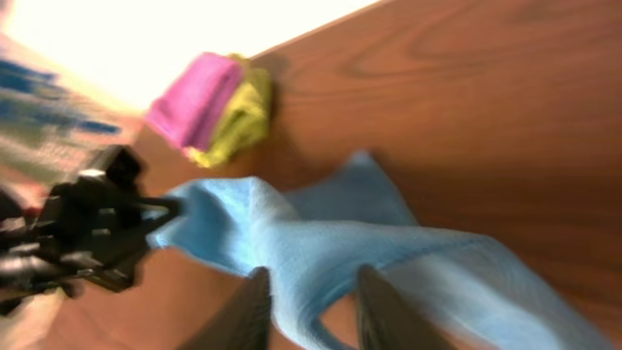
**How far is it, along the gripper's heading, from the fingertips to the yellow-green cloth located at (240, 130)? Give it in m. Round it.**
0.37 meters

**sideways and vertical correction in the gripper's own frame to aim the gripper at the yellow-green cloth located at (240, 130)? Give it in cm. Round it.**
10 centimeters left and 6 centimeters down

